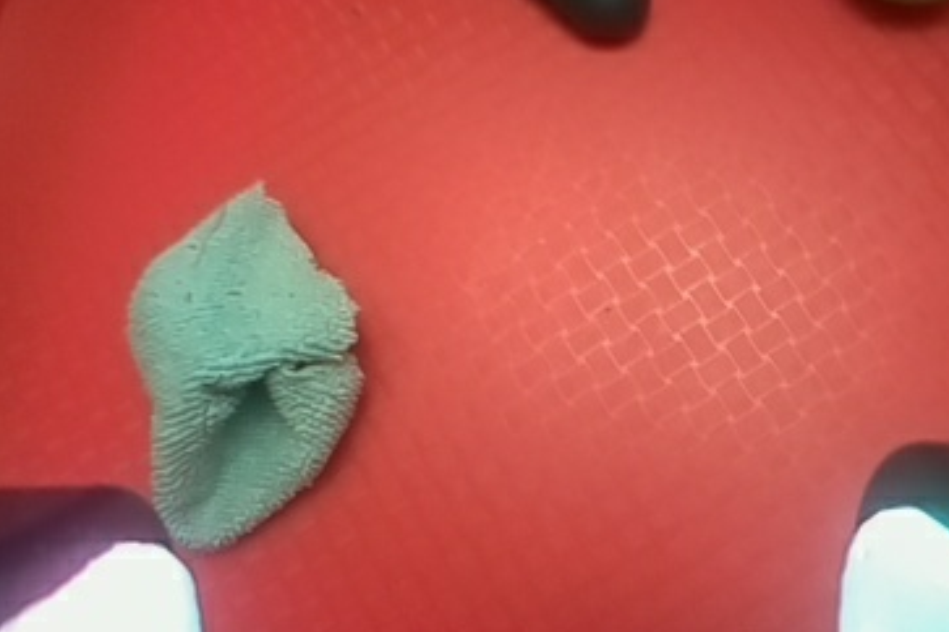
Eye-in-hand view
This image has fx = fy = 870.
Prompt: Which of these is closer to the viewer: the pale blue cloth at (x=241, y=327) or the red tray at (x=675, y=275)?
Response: the pale blue cloth

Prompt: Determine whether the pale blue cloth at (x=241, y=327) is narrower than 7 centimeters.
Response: yep

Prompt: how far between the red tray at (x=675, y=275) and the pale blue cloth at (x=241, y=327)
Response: approx. 11.4 centimeters

